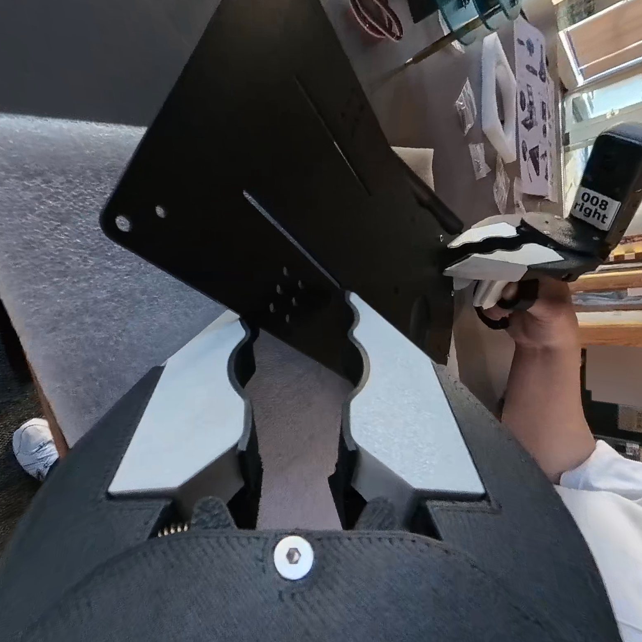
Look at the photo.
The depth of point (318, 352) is 153 millimetres.
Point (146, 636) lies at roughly 41 millimetres from the camera.
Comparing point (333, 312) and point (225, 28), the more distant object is point (333, 312).
